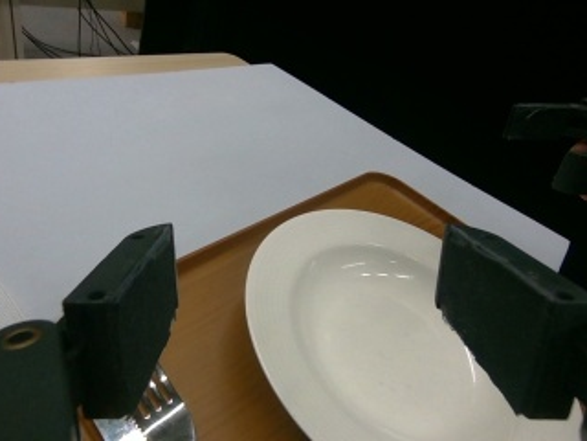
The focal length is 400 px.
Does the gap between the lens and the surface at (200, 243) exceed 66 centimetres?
nope
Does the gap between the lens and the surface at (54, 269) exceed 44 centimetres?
nope
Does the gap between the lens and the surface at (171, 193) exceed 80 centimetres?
nope
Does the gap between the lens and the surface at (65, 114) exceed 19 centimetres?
yep
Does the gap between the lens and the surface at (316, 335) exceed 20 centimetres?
yep
